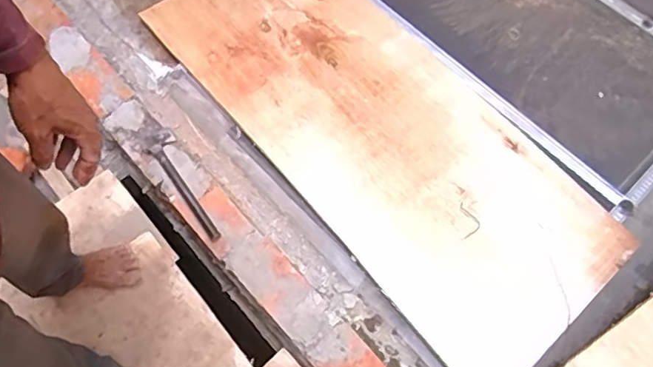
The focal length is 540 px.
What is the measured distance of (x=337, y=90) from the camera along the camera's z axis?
128.1 centimetres

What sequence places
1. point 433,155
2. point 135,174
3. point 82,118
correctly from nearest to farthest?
point 82,118 → point 433,155 → point 135,174

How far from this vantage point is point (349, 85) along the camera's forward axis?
1291 millimetres

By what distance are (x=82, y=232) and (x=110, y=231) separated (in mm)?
63

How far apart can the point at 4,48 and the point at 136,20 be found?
98.1 cm

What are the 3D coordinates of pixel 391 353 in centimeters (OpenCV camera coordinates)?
(13.1, 34.6, 113.5)

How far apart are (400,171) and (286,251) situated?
0.311 metres

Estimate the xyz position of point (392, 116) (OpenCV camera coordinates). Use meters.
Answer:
(0.154, -0.159, 1.261)

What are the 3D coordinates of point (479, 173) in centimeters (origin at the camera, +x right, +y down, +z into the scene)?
(33.7, -2.4, 120.5)

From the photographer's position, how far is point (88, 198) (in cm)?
125.2

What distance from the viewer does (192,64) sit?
4.222 ft

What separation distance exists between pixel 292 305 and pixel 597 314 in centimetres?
68.1

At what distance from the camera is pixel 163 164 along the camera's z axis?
1.139m

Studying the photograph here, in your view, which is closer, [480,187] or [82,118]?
[82,118]

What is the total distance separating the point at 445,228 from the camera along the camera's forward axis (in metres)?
1.163

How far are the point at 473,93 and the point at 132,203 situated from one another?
85.2 centimetres

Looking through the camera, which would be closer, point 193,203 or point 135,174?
point 193,203

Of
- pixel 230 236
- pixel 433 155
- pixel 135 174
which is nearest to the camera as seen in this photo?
pixel 230 236

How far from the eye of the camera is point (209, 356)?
1.156 meters

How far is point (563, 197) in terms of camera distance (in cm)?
121.6

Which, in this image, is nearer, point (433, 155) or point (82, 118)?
point (82, 118)

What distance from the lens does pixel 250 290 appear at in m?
1.070

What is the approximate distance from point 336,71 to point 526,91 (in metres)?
0.474
